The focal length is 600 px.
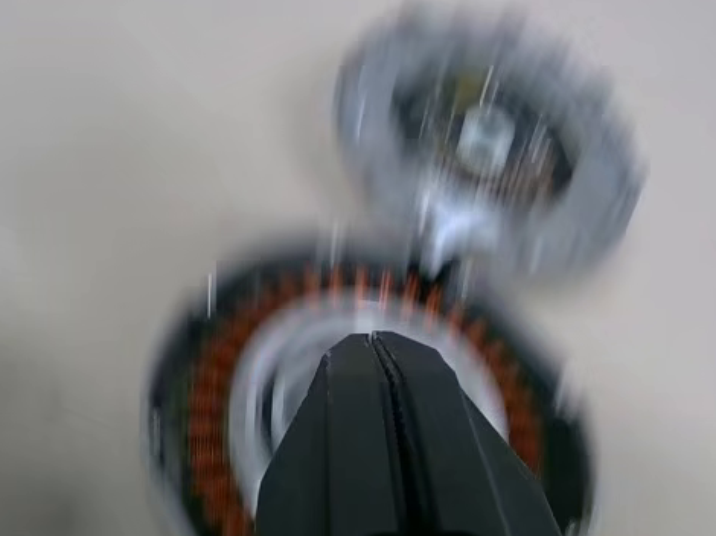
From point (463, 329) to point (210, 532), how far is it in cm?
7.7

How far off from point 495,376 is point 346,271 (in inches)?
1.73

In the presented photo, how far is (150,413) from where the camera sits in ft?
0.373

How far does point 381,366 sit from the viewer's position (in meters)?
0.082

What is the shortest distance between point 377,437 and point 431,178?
111 millimetres

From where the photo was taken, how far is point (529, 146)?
0.616 ft

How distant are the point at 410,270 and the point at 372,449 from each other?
0.096 meters

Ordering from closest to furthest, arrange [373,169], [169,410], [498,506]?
[498,506], [169,410], [373,169]

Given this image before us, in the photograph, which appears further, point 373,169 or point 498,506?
point 373,169

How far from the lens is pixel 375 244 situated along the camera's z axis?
15.6cm

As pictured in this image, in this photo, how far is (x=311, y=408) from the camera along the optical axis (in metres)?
0.076

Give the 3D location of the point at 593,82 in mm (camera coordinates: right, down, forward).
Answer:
(76, -60, 203)

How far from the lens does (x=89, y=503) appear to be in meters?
0.124

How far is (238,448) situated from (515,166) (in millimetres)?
115

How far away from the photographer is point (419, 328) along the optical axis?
0.483 ft

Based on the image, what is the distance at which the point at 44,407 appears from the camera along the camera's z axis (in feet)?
0.440

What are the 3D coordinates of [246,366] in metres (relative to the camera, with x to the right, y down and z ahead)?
(-0.024, 0.021, 0.130)

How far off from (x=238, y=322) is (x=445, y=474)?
0.083 metres

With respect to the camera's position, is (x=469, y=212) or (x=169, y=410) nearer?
(x=169, y=410)

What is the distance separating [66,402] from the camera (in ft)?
0.447

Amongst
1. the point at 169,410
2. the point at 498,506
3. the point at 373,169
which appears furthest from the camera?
the point at 373,169

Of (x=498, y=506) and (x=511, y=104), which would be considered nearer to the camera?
(x=498, y=506)

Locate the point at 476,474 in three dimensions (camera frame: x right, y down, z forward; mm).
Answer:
(12, 22, 64)
